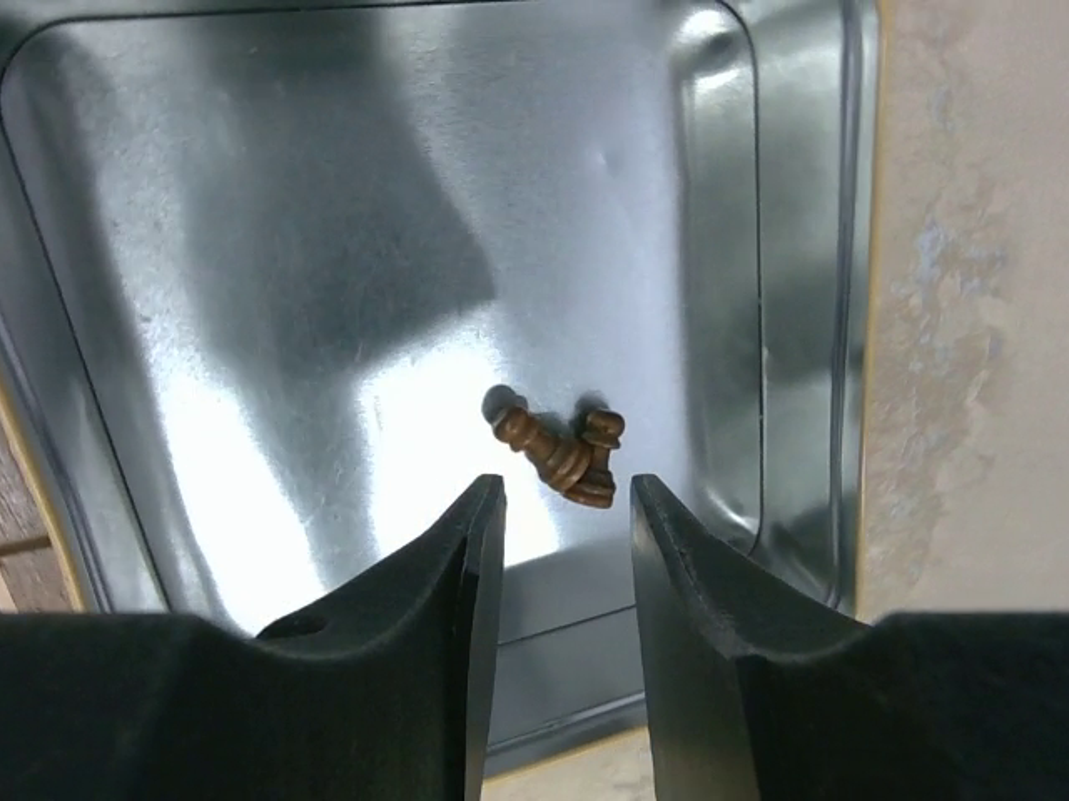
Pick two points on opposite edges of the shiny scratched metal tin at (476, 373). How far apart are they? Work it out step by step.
Actual size: about 18.0 cm
Endpoints: (4, 373), (859, 373)
Size in the image = 859 - 4 = 855 px
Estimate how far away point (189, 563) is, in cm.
18.9
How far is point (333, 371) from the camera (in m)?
0.189
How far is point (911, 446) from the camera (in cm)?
26.9
